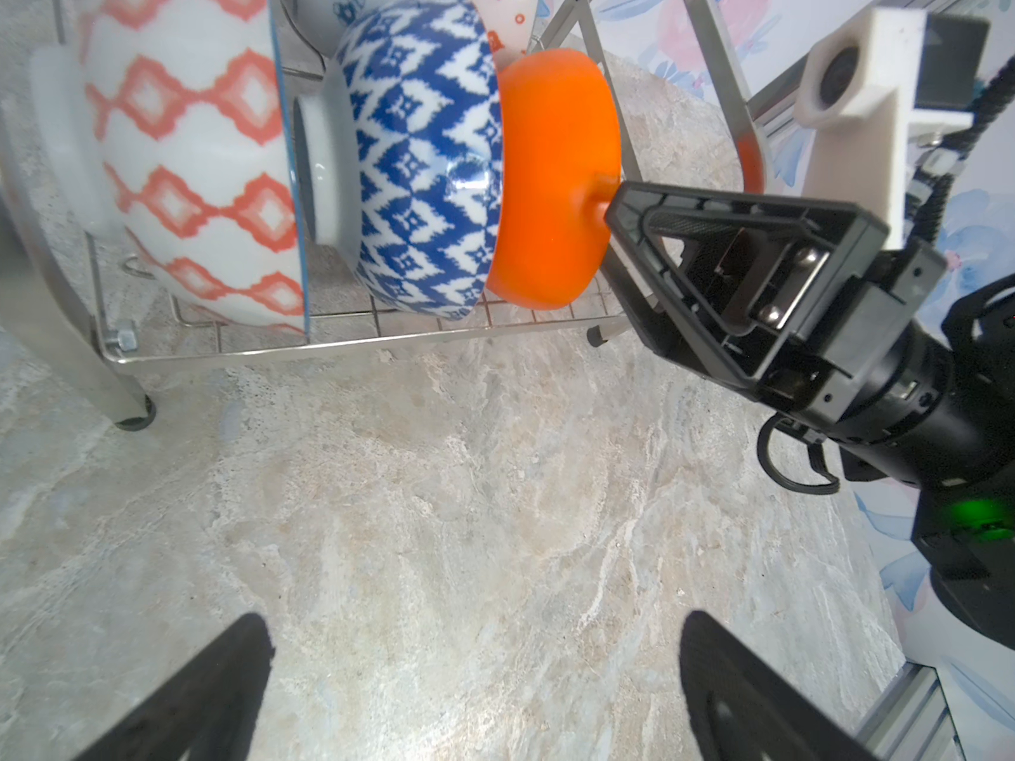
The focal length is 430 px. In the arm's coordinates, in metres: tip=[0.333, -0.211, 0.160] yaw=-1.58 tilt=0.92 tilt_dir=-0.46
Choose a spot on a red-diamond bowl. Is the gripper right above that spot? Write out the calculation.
Red-diamond bowl: pixel (191, 178)
Going straight down, the gripper lands at: (333, 580)
Gap right in the image ≈ -0.071 m
Gap up in the image ≈ 0.093 m
Image right, in the arm's axes = (cos(yaw), sin(yaw)) = (cos(-1.58), sin(-1.58)) = (-0.009, -1.000)
Image up, in the arm's axes = (-sin(yaw), cos(yaw)) = (1.000, -0.009)
Move = gap right · image right + gap up · image up = -0.071 · (-0.009, -1.000) + 0.093 · (1.000, -0.009) = (0.094, 0.070) m
Goal = tip + move = (0.333, -0.211) + (0.094, 0.070) = (0.427, -0.141) m
Length of the move = √(0.094² + 0.070²) = 0.117 m
Lined up (within 0.02 m)? 0.117 ≥ 0.02, so no
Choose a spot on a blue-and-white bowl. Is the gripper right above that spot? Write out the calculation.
Blue-and-white bowl: pixel (424, 164)
Going straight down, the gripper lands at: (333, 580)
Gap right in the image ≈ -0.015 m (as if seen from straight overhead; perspective puts the point's pixel right of the landing spot)
Gap up in the image ≈ 0.122 m
Image right, in the arm's axes = (cos(yaw), sin(yaw)) = (cos(-1.58), sin(-1.58)) = (-0.009, -1.000)
Image up, in the arm's axes = (-sin(yaw), cos(yaw)) = (1.000, -0.009)
Move = gap right · image right + gap up · image up = -0.015 · (-0.009, -1.000) + 0.122 · (1.000, -0.009) = (0.122, 0.014) m
Goal = tip + move = (0.333, -0.211) + (0.122, 0.014) = (0.455, -0.197) m
Length of the move = √(0.122² + 0.014²) = 0.123 m
Lined up (within 0.02 m)? 0.123 ≥ 0.02, so no
